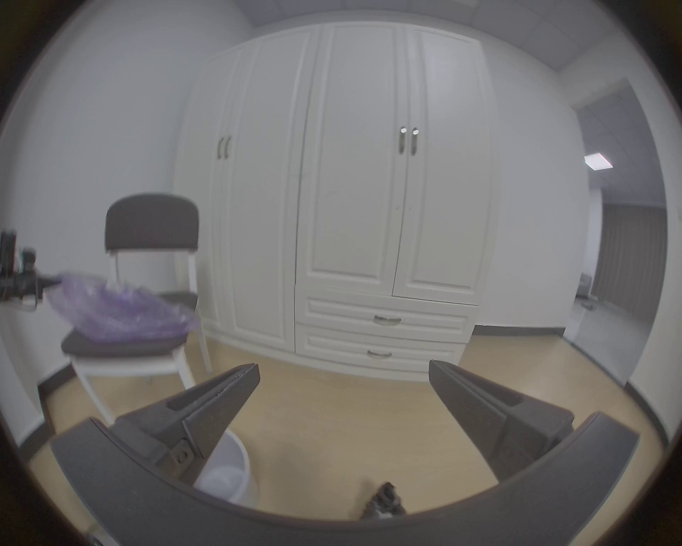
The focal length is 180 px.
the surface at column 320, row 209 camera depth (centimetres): 67.8
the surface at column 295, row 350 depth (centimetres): 85.4
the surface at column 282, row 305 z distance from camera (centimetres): 79.7
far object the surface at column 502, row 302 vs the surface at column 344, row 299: surface at column 502, row 302
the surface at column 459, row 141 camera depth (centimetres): 53.5
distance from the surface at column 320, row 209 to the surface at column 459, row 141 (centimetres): 61.0
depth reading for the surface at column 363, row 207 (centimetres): 65.5
